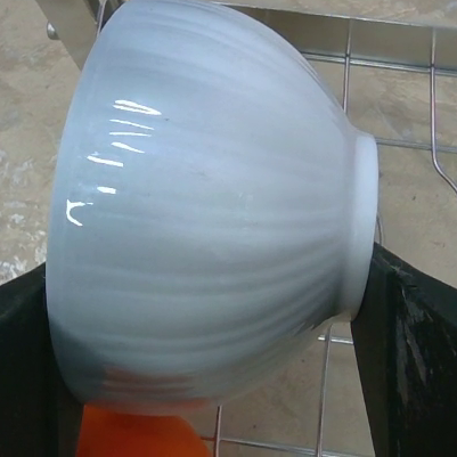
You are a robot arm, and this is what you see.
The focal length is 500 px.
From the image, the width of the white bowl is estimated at 6.8 cm.
